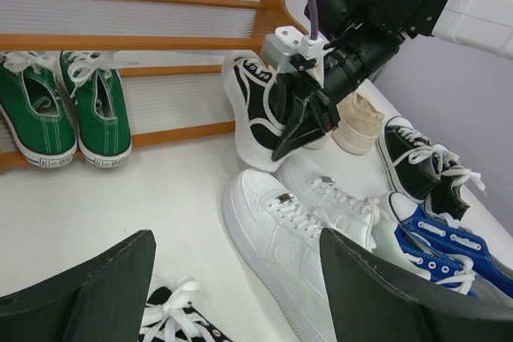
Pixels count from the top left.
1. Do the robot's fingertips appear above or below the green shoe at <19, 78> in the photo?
below
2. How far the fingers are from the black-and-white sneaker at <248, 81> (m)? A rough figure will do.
0.41
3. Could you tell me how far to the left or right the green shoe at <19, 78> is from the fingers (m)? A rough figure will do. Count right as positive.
-0.27
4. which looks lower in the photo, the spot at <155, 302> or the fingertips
the spot at <155, 302>
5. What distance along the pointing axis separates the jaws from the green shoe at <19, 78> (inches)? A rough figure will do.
12
